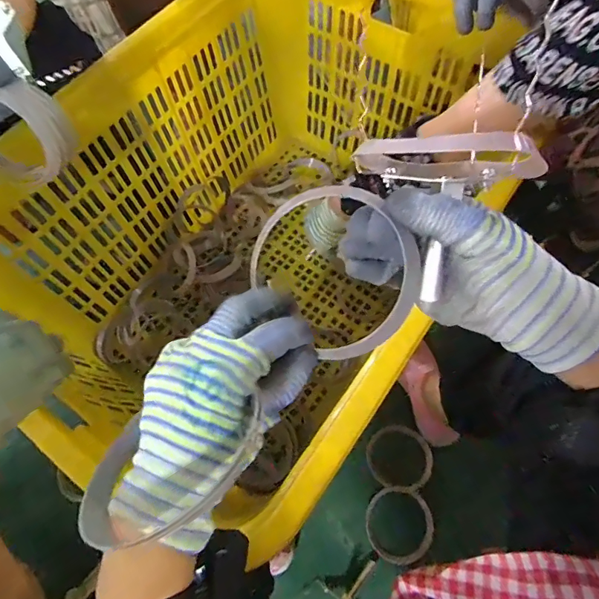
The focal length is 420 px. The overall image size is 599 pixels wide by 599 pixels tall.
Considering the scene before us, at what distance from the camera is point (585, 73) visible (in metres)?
0.41

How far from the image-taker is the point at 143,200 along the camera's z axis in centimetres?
79.8

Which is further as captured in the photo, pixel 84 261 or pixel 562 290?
pixel 84 261

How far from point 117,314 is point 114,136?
357mm

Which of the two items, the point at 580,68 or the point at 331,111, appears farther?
the point at 331,111

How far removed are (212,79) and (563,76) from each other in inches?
23.62

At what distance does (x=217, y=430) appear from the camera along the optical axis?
221 millimetres

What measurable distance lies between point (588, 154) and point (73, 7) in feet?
3.53

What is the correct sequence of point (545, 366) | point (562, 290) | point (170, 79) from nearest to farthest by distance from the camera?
point (562, 290), point (545, 366), point (170, 79)

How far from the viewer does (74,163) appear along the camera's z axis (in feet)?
2.09

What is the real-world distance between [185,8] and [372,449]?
31.54 inches

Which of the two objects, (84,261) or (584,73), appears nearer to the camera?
(584,73)

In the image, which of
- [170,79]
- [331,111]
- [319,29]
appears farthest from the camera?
[331,111]

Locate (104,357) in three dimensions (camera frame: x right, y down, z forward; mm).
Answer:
(-383, 115, 819)

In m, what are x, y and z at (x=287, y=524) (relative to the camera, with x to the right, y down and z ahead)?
(-0.009, 0.185, 0.343)

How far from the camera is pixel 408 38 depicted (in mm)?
738

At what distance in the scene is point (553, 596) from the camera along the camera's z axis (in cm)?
34.2

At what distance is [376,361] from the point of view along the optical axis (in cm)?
41.6

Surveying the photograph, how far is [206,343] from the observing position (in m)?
0.24

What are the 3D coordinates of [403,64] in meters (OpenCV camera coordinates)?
(0.194, -0.436, 0.772)

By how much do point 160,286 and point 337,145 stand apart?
54.7 centimetres

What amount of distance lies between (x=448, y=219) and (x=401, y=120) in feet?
2.36

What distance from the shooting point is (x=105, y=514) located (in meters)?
0.23
